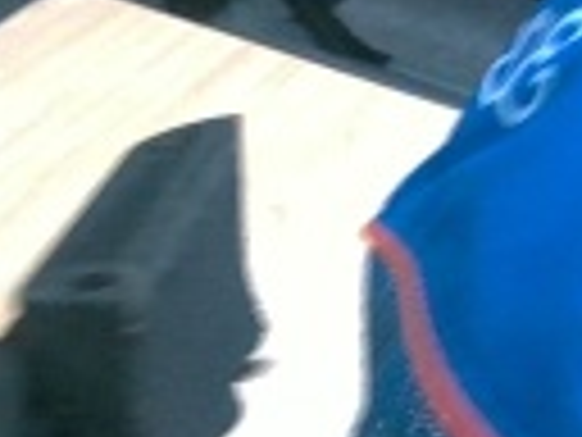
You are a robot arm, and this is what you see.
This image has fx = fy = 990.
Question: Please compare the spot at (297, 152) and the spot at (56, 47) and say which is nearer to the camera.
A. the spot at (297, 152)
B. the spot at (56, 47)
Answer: A. the spot at (297, 152)

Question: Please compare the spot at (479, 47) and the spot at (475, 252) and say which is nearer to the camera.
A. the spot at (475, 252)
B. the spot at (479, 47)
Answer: A. the spot at (475, 252)

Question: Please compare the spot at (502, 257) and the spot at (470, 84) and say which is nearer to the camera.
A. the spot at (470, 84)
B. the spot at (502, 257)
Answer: B. the spot at (502, 257)

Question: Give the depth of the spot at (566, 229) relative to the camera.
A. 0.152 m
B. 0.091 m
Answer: B. 0.091 m

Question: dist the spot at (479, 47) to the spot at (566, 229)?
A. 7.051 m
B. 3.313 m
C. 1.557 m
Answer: C. 1.557 m

